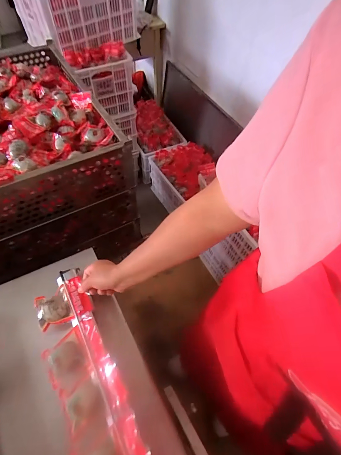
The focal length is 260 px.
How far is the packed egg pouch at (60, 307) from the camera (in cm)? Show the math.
Edge pixels: (38, 323), (91, 297)
Actual size ≈ 12.6 cm
Size in the image = √((91 − 38)² + (323 − 297)²) = 59 px
Depth = focal length × actual size / size in the image = 260 × 12.6 / 59 = 55.5 cm
